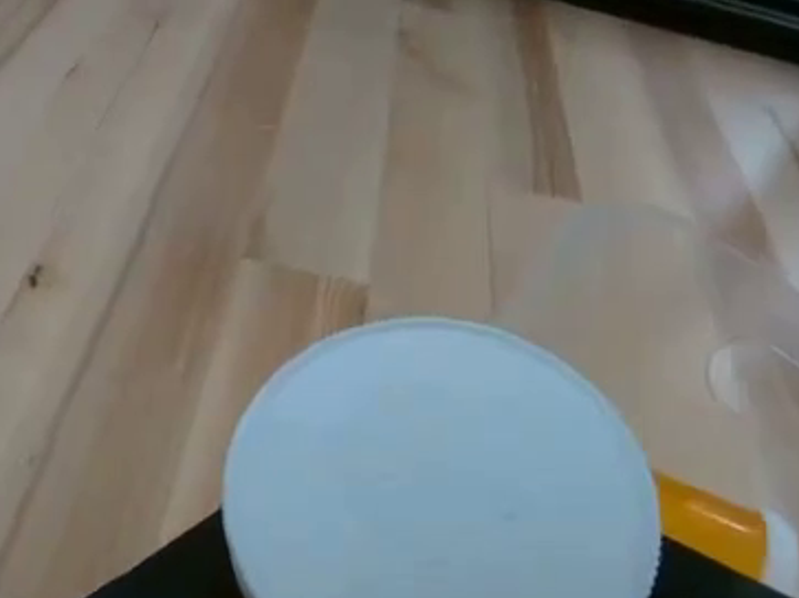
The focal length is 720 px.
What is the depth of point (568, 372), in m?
0.08
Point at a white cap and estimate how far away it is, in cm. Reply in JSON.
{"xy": [443, 511], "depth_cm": 7.3}
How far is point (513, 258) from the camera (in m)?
0.28
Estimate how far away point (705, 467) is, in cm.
22.6
